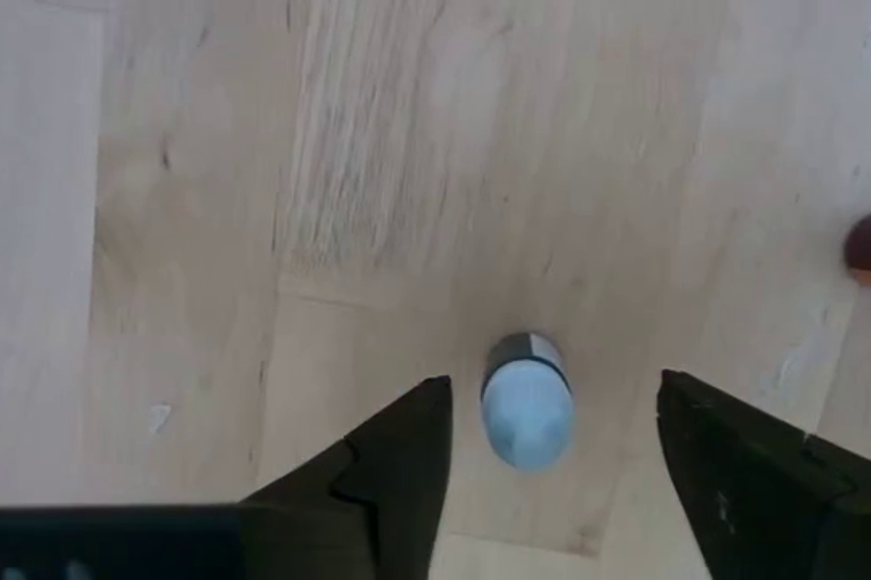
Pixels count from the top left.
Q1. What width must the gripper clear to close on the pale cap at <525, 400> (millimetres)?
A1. Roughly 16 mm.

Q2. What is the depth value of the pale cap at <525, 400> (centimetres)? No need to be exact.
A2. Roughly 9 cm.

